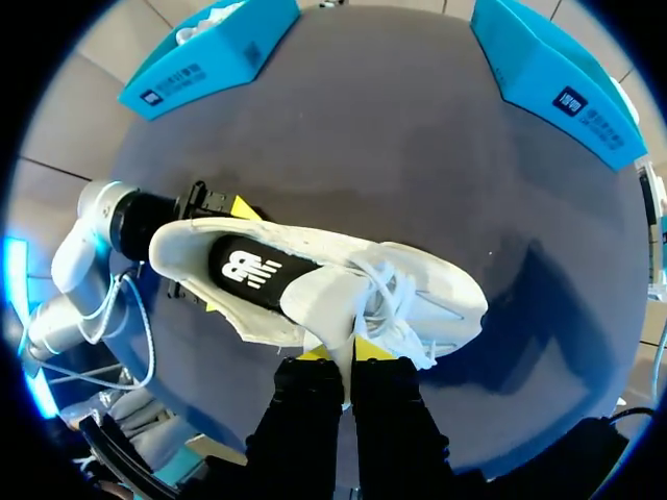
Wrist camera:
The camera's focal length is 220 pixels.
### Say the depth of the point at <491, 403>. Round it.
19 cm.

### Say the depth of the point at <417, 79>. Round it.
23 cm.

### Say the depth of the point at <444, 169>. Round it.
22 cm.

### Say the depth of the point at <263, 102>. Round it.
25 cm.

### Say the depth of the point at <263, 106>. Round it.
25 cm.

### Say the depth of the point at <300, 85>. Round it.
25 cm.

